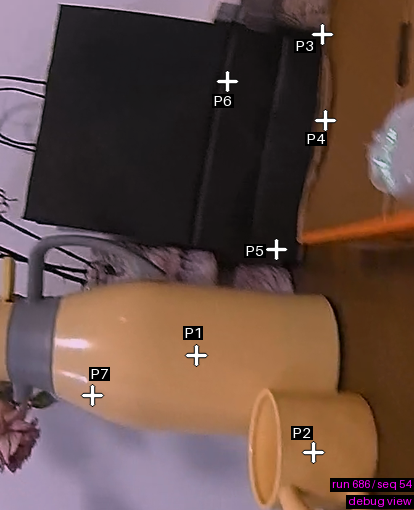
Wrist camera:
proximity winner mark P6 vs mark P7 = mark P7
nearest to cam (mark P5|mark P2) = mark P2
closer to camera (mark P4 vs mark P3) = mark P4
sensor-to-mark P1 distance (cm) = 44.5
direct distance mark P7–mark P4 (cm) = 29.4
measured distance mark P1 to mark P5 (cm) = 20.8
